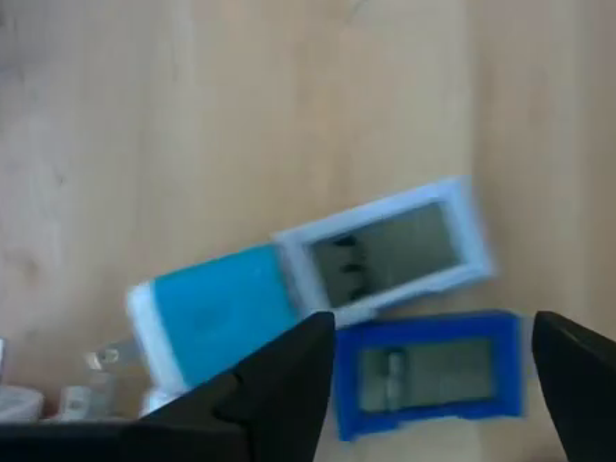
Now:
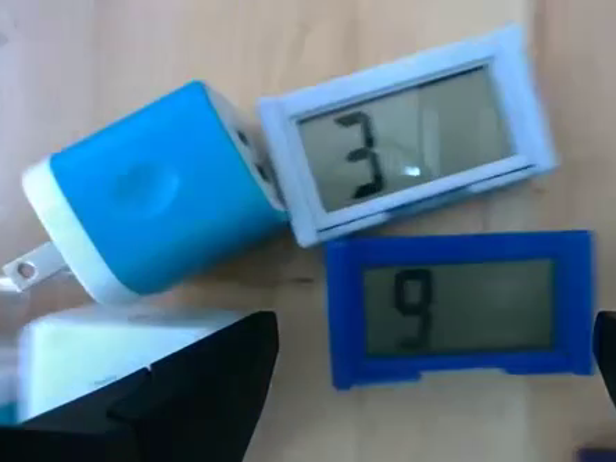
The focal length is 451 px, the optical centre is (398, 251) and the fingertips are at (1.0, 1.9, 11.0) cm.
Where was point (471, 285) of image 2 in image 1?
[435, 359]
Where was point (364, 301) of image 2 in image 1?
[360, 374]
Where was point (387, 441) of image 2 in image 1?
out of view
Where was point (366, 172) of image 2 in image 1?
[358, 280]
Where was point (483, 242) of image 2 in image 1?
[442, 326]
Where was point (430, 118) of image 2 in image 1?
[401, 239]
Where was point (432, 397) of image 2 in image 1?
[409, 440]
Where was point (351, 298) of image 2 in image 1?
[351, 373]
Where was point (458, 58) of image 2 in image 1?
[420, 197]
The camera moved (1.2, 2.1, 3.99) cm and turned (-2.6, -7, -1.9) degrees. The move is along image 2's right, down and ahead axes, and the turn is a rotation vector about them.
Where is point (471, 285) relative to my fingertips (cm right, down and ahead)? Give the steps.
In image 1: (435, 359)
Lens distortion: small
Corrected for the turn = (435, 359) rotated by (2.6, 7, 1.9) degrees = (487, 341)
Disparity in y = 341 - 285 = 56 px
Pixels from centre = 341 - 251 = 90 px
Depth = (focal length * move down - pixels from centre * move ahead) / disparity = (451 * 2.1 - 90 * 3.99) / 56 = (947.1 - 359.1) / 56 = 588 / 56 = 10.5 cm
Right of the camera = (x - centre x) * depth / focal length = (471 - 398) * 10.5 / 451 = 1.7 cm
Down from the camera = (y - centre y) * depth / focal length = (285 - 251) * 10.5 / 451 = 0.8 cm
From the fingertips = (right, down, depth) - fingertips = (1.7, 0.8, 10.5) - (1.0, 1.9, 11.0) = (0.7, -1.1, -0.5) cm
Between the fingers? maybe
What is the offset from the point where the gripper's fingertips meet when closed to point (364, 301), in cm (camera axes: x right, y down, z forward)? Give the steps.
In image 1: (360, 374)
Lens distortion: small
Corrected for the turn = (360, 374) rotated by (2.6, 7, 1.9) degrees = (412, 351)
Disparity in y = 351 - 301 = 50 px
Pixels from centre = 351 - 251 = 100 px
Depth = (focal length * move down - pixels from centre * move ahead) / disparity = (451 * 2.1 - 100 * 3.99) / 50 = (947.1 - 399) / 50 = 548.1 / 50 = 11.0 cm
Right of the camera = (x - centre x) * depth / focal length = (364 - 398) * 11.0 / 451 = -0.8 cm
Down from the camera = (y - centre y) * depth / focal length = (301 - 251) * 11.0 / 451 = 1.2 cm
From the fingertips = (right, down, depth) - fingertips = (-0.8, 1.2, 11.0) - (1.0, 1.9, 11.0) = (-1.8, -0.7, 0.0) cm
Between the fingers? yes
